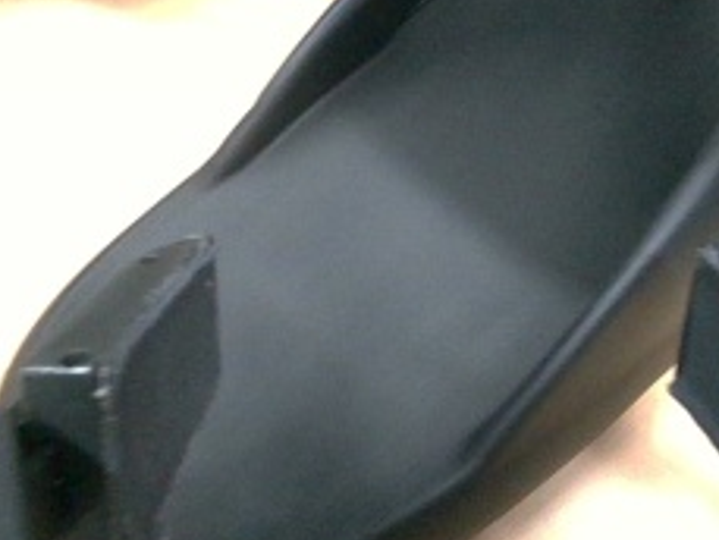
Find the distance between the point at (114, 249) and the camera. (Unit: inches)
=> around 6.4 inches
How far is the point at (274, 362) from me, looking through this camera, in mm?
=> around 136 millimetres
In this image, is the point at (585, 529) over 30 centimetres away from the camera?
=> nope
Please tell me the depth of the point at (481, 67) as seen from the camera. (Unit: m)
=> around 0.184 metres
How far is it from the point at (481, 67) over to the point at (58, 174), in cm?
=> around 11.7 centimetres
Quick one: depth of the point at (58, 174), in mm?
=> around 181 millimetres
